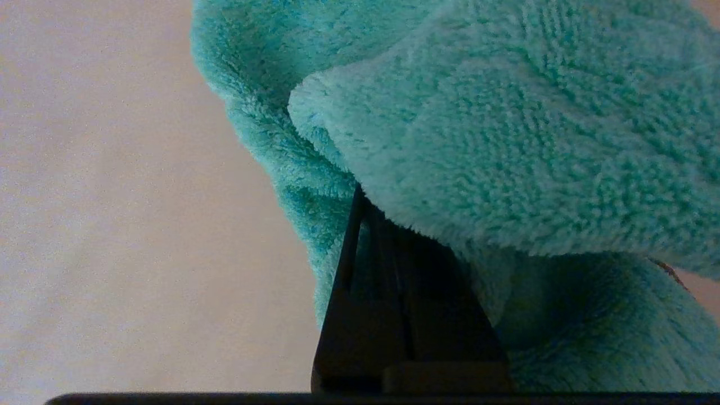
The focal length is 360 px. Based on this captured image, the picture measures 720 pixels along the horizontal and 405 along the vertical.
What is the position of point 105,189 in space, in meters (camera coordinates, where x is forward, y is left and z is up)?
(0.130, 0.093, 0.005)

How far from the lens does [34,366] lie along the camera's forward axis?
133 millimetres

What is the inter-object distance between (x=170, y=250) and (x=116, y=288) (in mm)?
24

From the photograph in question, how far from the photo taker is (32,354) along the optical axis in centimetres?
13.3

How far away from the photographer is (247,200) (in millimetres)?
128

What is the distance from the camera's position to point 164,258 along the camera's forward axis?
0.425 ft

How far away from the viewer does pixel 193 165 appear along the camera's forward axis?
128mm

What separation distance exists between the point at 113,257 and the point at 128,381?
45 millimetres

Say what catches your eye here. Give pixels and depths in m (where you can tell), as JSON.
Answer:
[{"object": "bare tabletop", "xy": [112, 197], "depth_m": 0.130}, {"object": "cloth", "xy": [505, 141]}]

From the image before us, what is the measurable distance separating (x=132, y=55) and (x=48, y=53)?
0.107ft

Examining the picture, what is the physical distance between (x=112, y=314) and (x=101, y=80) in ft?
0.279

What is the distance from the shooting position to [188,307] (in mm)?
133

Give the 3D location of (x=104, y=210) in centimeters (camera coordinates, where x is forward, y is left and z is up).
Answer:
(13.0, 9.3, -0.2)

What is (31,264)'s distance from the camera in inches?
5.22

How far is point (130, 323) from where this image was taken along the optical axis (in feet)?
0.429
